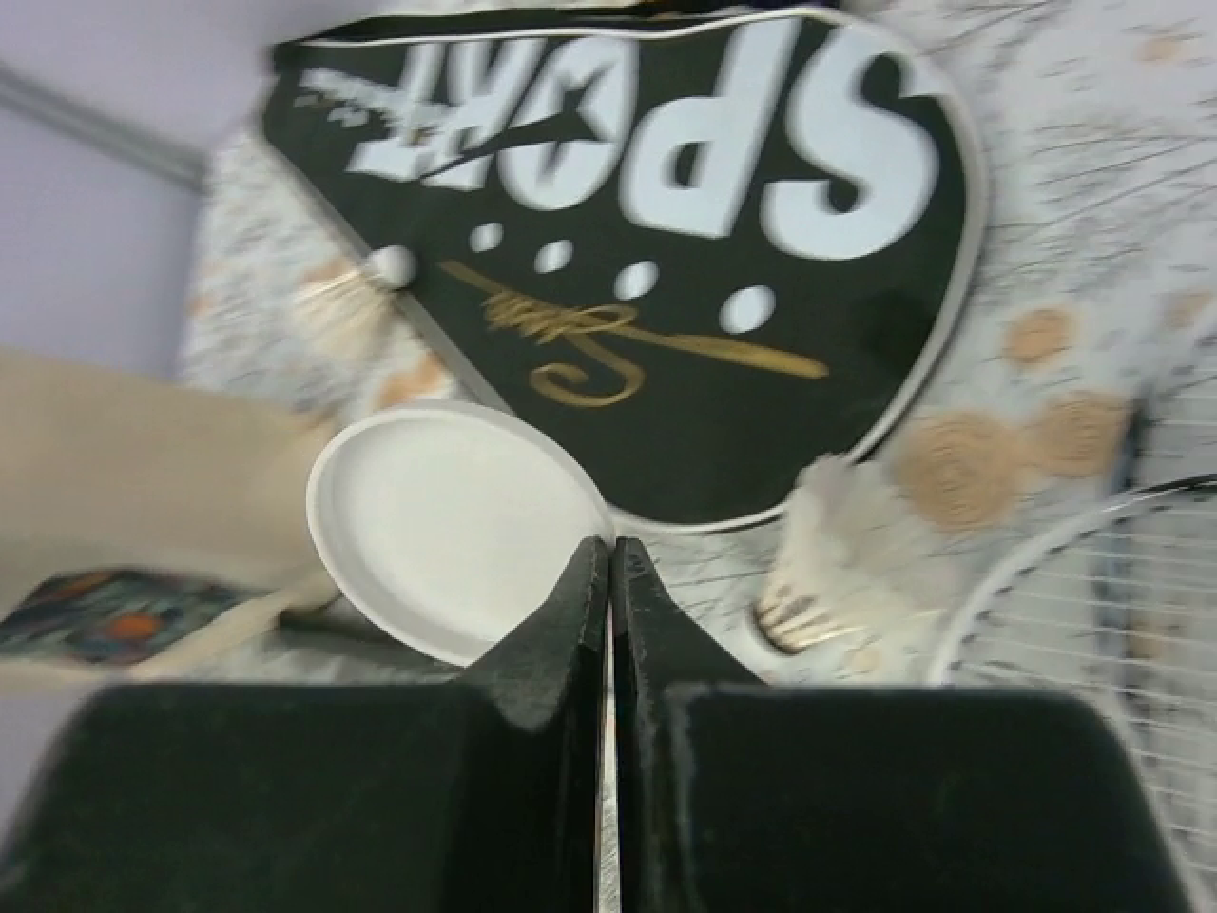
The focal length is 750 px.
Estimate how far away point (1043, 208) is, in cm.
26.9
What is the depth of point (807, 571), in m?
0.258
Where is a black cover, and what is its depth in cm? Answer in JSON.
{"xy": [695, 238], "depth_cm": 35.1}
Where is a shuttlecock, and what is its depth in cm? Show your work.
Position in the image: (856, 569)
Opposite edges: (816, 461), (865, 627)
Apparent span = √((865 − 816)² + (627 − 461)²) = 173 px
Physical span ≈ 6.0 cm
Depth = focal length × physical span / apparent span = 750 × 6.0 / 173 = 26.0 cm
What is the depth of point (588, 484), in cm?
14.5
